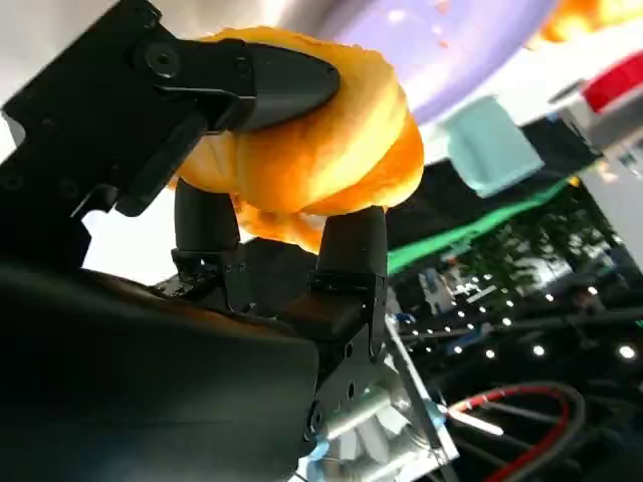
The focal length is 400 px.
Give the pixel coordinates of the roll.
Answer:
(322,150)

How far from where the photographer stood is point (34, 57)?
0.15m

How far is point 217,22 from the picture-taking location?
172 mm

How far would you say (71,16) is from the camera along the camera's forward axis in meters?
0.14

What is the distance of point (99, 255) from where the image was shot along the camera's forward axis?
0.34 metres
